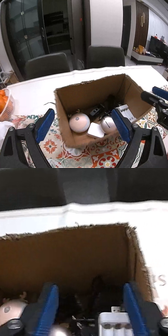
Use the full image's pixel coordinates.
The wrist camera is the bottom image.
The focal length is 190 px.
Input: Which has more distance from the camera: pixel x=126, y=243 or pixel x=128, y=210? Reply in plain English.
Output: The farther one is pixel x=128, y=210.
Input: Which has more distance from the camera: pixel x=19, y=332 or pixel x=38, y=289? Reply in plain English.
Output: The farther one is pixel x=38, y=289.
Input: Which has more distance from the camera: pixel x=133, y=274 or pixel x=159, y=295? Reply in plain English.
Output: The farther one is pixel x=159, y=295.
